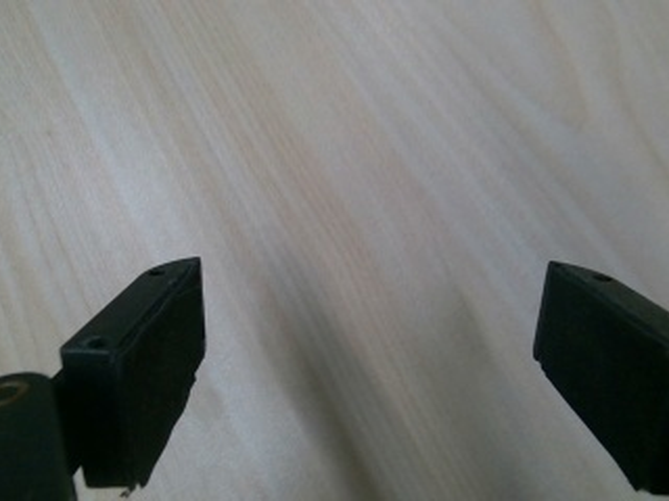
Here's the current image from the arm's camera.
measured depth of point 254,72 - 0.143 meters
point 594,266 depth (from camera) - 0.128 meters
point 408,422 range from camera - 0.125 meters
point 429,234 camera range - 0.133 meters
true distance point 594,266 to point 254,72 - 0.117 meters
point 312,437 distance to camera - 0.126 meters
distance from camera to point 506,186 - 0.133 meters
